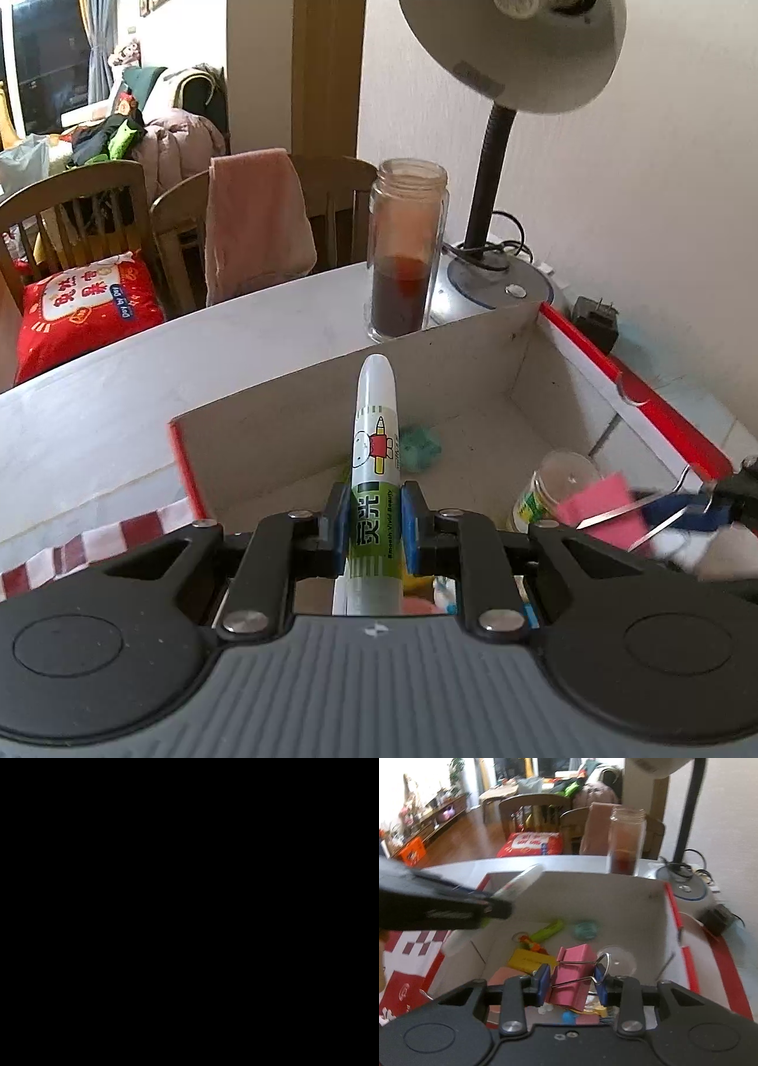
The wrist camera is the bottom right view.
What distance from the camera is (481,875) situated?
490mm

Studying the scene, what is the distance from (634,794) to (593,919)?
175.0cm

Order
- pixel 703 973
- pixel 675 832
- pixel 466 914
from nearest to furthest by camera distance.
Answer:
pixel 466 914, pixel 703 973, pixel 675 832

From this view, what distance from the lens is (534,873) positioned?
221 millimetres

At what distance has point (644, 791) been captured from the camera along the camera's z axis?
1.53 meters

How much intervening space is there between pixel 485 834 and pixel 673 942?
9.592 feet

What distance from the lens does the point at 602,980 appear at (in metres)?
0.10

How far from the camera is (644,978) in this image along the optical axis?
272 mm

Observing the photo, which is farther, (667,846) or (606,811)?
(667,846)

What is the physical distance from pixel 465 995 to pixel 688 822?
44.4cm

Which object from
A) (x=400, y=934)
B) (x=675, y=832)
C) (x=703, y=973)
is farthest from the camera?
(x=675, y=832)

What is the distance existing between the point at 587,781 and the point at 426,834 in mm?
2518

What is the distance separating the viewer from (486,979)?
27.9 cm

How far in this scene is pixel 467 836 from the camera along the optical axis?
8.554ft

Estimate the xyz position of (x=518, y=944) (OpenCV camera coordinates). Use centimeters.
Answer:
(-8.3, 5.2, 32.5)

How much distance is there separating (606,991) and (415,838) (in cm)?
326.1

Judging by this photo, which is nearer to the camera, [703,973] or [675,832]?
[703,973]

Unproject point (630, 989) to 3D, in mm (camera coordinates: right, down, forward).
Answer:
(27, 34, 81)

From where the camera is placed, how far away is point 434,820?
2.64 m

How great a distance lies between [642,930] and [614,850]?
0.15m

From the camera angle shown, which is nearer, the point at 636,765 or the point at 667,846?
the point at 636,765

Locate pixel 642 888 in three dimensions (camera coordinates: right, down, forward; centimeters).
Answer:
(10.9, -3.6, 28.2)

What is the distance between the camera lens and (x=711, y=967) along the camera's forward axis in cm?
27.3
